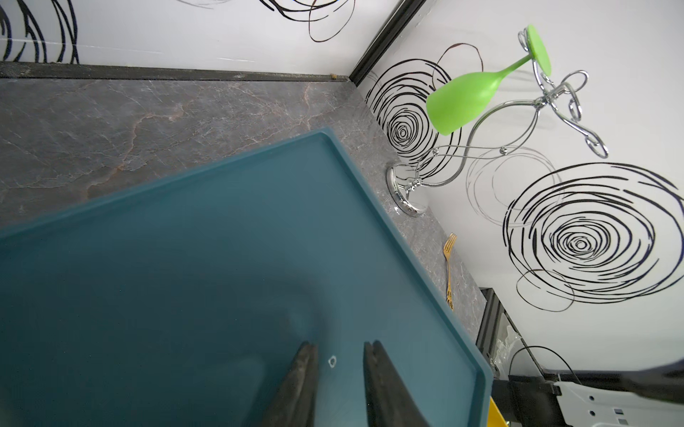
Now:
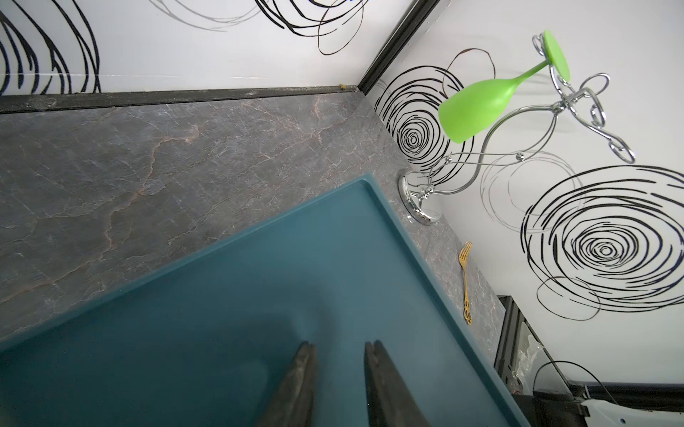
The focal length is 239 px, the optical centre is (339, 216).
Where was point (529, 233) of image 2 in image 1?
[511, 227]
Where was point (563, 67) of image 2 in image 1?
[545, 63]
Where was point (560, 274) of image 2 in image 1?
[538, 267]
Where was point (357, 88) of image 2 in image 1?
[348, 78]
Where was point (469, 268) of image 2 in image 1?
[453, 260]
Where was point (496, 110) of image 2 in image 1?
[481, 103]
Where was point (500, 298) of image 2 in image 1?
[482, 290]
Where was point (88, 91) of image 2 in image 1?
[65, 61]
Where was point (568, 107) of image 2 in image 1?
[549, 102]
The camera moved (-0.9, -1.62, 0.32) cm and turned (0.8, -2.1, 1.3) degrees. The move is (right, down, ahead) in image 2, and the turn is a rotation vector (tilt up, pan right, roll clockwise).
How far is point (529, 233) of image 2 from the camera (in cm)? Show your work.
In image 1: (511, 227)
Lens distortion: small
Corrected for the turn = (511, 227) rotated by (-0.8, 2.1, -1.3) degrees = (525, 227)
Parallax in y = 227 - 233 = -6 px, too small to triangulate
Depth by eye ≈ 61.9 cm
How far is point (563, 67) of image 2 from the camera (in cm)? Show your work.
In image 1: (545, 63)
Lens distortion: small, but non-square pixels can throw off triangulation
Depth by eye ≈ 33.8 cm
